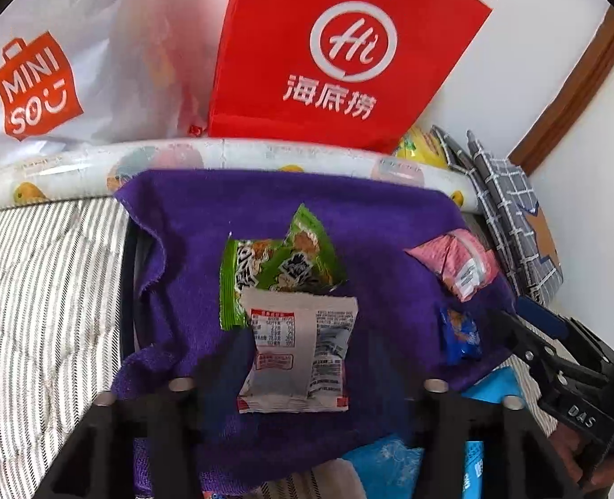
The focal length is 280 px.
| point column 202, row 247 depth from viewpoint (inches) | 7.6 |
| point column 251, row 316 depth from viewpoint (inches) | 5.6 |
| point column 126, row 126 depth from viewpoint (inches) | 7.1 |
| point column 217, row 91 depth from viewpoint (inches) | 8.5 |
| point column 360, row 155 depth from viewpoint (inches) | 10.5 |
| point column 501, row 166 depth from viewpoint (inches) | 17.2 |
